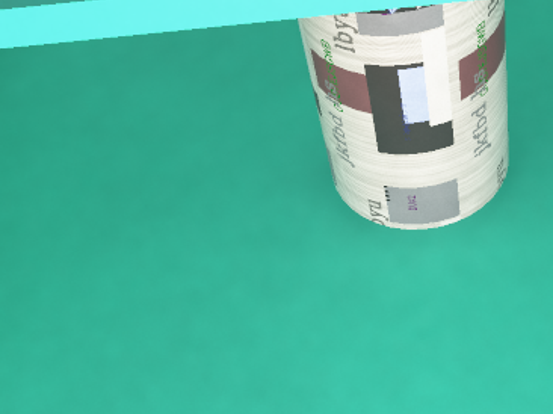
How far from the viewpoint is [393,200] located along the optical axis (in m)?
0.394

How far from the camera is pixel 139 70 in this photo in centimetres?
50.5

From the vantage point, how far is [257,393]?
380 mm

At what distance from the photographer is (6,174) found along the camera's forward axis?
0.476 m

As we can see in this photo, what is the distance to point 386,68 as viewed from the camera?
33.9 centimetres

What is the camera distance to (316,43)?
13.79 inches
